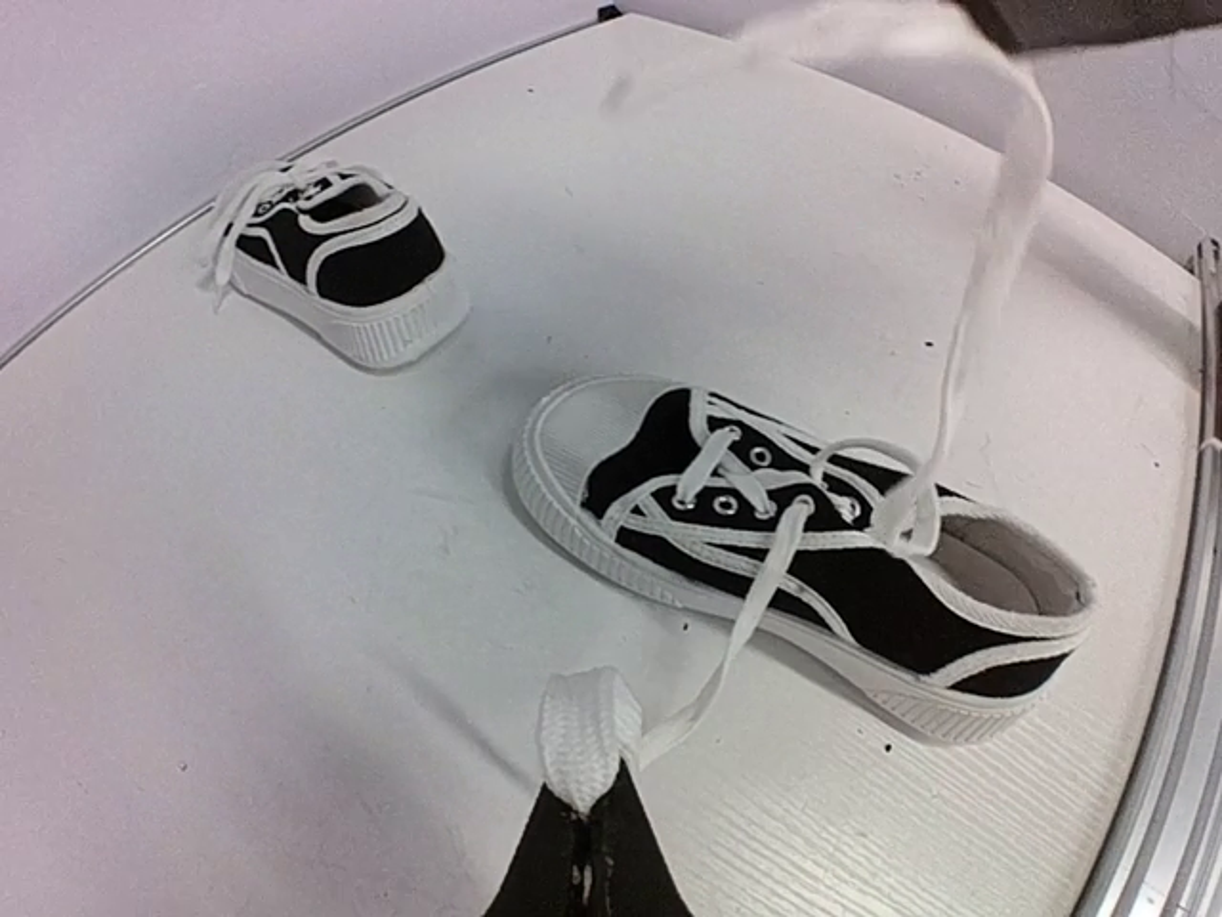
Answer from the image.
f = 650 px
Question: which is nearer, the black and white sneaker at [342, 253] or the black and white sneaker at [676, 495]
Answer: the black and white sneaker at [676, 495]

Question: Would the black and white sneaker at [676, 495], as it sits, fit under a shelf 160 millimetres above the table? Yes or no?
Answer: yes

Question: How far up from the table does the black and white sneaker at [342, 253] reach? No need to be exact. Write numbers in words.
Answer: eighty-six millimetres

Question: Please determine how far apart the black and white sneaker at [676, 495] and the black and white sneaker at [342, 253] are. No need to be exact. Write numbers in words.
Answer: one hundred ninety-seven millimetres

